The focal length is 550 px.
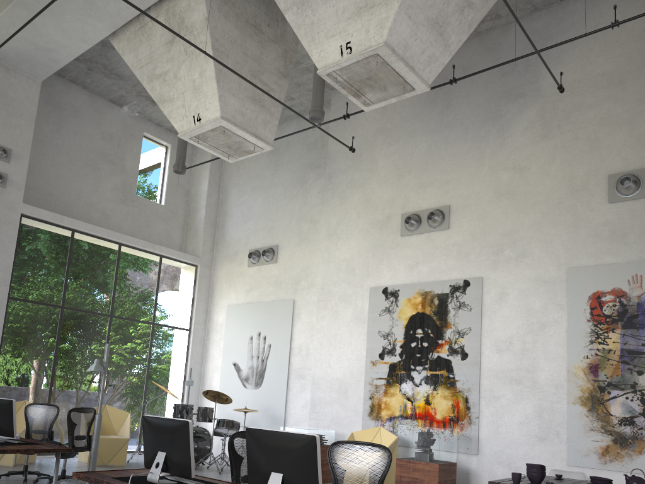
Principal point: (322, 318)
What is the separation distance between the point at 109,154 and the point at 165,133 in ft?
6.25

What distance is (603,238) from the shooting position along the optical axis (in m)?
8.46

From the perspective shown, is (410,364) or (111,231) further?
(111,231)

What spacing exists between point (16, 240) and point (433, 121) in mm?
8695

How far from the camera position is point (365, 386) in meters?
10.7

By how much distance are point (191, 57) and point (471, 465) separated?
809 cm

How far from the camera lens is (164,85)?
9440 millimetres

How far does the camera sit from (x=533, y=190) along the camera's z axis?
30.5 feet

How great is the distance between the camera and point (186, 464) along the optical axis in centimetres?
459

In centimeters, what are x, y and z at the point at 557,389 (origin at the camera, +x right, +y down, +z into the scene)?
(362, 108, 853)

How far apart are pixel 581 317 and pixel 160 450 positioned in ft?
21.7

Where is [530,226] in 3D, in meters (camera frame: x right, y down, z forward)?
(3.47, -1.54, 9.21)

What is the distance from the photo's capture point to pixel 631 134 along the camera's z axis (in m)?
8.45

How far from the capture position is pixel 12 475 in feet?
29.4

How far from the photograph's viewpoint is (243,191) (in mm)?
14812

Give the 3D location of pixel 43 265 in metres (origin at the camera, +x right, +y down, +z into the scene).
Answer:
(-15.06, -2.92, 29.89)

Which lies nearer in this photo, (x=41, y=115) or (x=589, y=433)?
(x=589, y=433)

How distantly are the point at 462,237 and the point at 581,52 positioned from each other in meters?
3.53

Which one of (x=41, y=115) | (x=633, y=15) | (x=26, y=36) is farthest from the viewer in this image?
(x=41, y=115)

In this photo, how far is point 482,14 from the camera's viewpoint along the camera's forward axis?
7547 mm

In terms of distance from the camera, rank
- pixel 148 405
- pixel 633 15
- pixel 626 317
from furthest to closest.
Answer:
pixel 148 405 → pixel 633 15 → pixel 626 317

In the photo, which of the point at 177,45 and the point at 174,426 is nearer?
the point at 174,426

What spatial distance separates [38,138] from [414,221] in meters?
8.62
